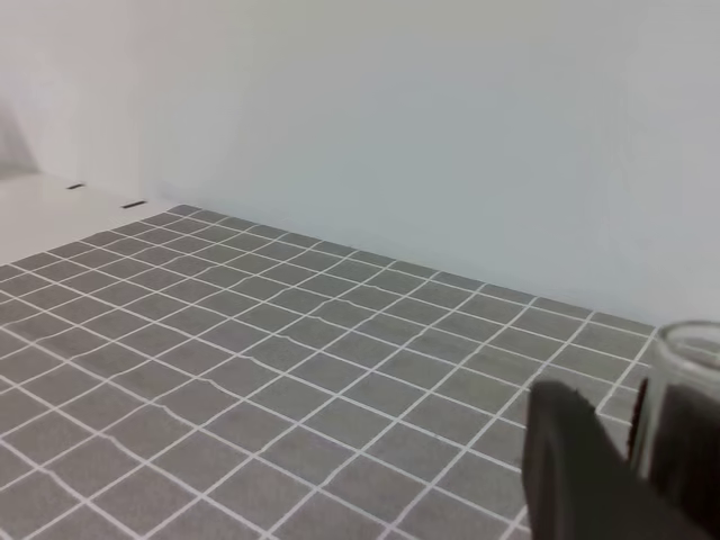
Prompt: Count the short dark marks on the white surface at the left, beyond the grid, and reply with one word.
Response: Two

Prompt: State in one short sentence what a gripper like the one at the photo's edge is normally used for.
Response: It is used for grasping and holding objects.

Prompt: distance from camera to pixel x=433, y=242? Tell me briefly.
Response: Somewhere near 63.3 cm.

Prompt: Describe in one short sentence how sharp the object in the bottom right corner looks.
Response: It looks blurry and out of focus.

